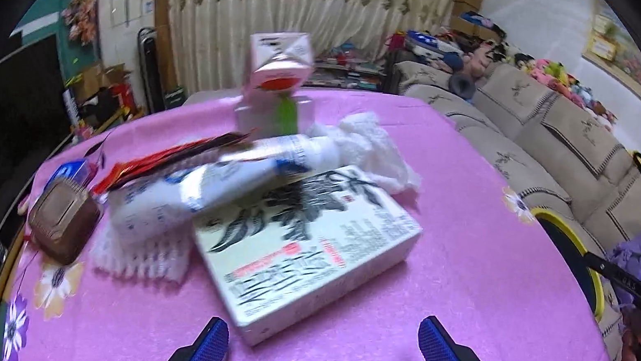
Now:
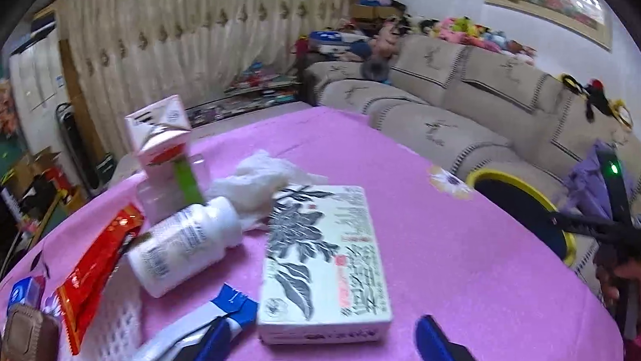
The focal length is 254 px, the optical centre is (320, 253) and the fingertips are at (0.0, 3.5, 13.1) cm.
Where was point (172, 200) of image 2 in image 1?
[264, 128]
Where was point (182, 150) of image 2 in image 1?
[294, 85]
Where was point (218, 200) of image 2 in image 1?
[324, 138]
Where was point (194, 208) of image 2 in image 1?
[300, 137]
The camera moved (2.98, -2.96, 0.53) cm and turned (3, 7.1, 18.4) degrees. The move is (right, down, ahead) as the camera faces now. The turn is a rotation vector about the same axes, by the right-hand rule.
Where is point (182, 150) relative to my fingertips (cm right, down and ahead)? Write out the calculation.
In image 1: (294, 85)
Lens distortion: too large to triangulate
Estimated depth ≈ 18.4 cm
Right of the camera ≈ -12.0 cm
Down from the camera ≈ -9.0 cm
Offset = (right, down, depth) - fingertips = (-12.0, -9.0, 18.4) - (0.0, 3.5, 13.1) = (-12.0, -12.5, 5.3) cm
Is that point where the fingertips would close? no
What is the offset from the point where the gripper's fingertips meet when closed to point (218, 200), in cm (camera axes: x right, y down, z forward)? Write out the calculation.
In image 1: (324, 138)
Lens distortion: too large to triangulate
Estimated depth ≈ 16.2 cm
Right of the camera ≈ -7.0 cm
Down from the camera ≈ -3.7 cm
Offset = (right, down, depth) - fingertips = (-7.0, -3.7, 16.2) - (0.0, 3.5, 13.1) = (-7.0, -7.2, 3.1) cm
Is that point where the fingertips would close? no
